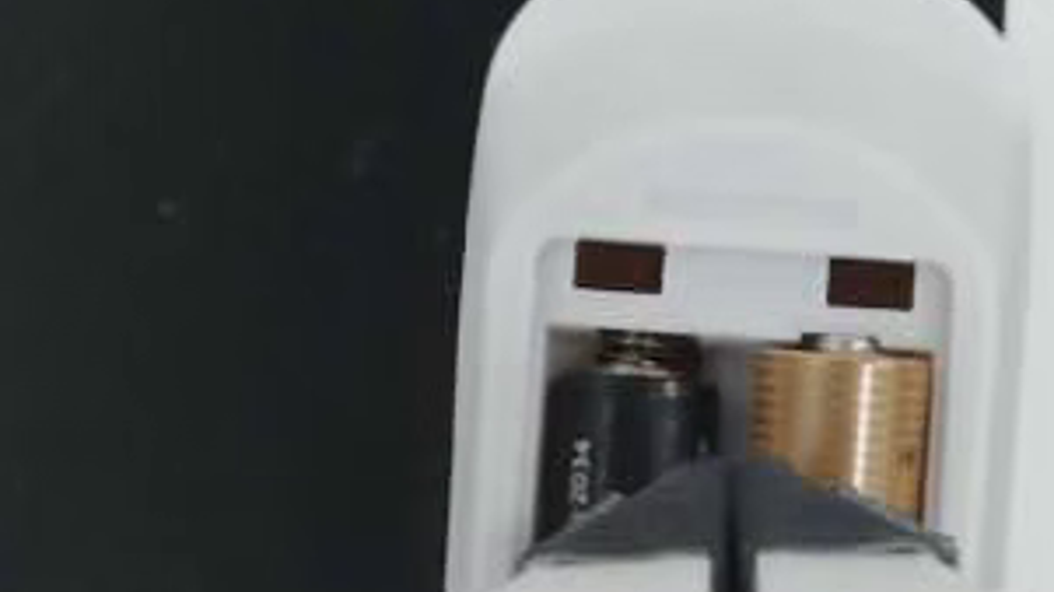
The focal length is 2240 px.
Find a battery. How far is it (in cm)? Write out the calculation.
Pixel: (625, 418)
Endpoints: (544, 436), (698, 436)
Apparent size = 698 - 544 = 154 px
Physical size ≈ 1.2 cm
Distance = focal length * physical size / apparent size = 2240 * 1.2 / 154 = 17.5 cm
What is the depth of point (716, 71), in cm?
17.5
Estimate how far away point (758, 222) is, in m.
0.175
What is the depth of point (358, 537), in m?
0.194
